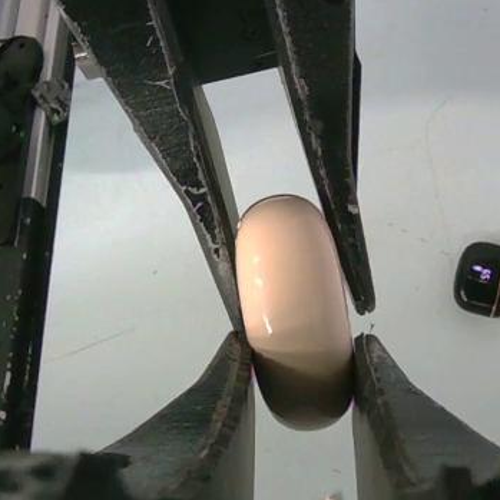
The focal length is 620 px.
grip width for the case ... 2.2 cm
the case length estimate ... 5.2 cm
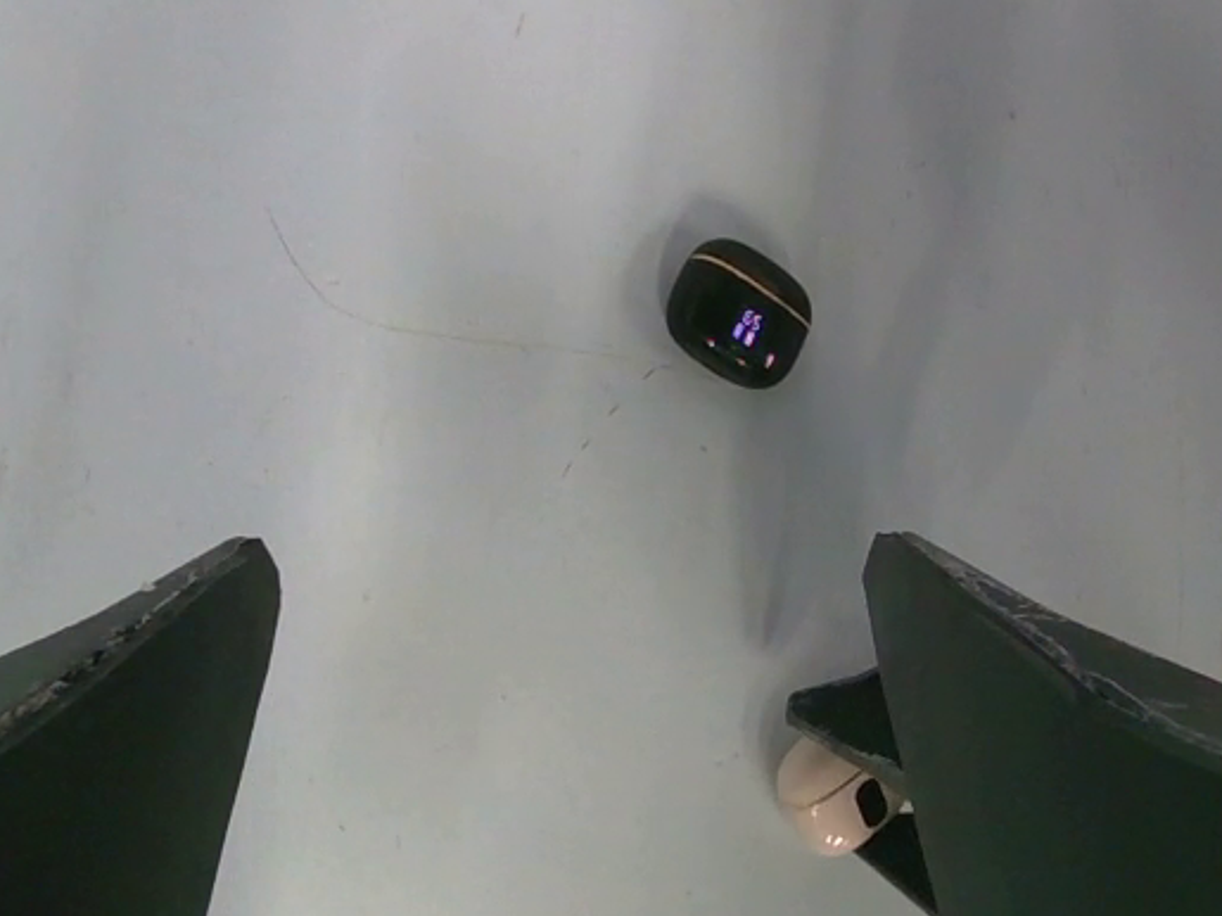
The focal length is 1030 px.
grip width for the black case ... 5.3 cm
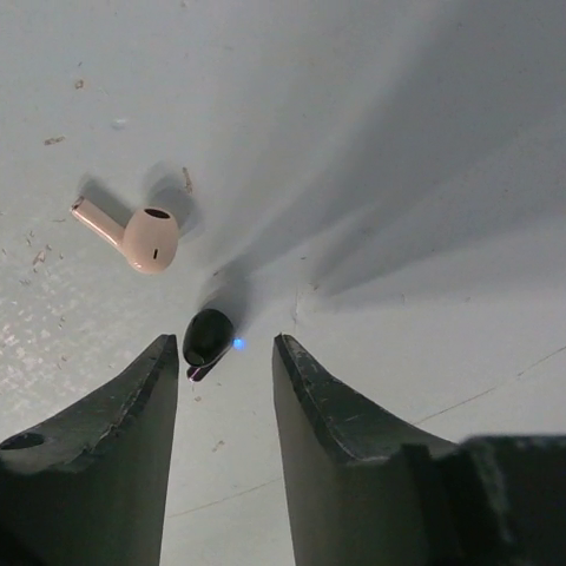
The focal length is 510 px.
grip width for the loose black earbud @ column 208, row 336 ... 1.9 cm
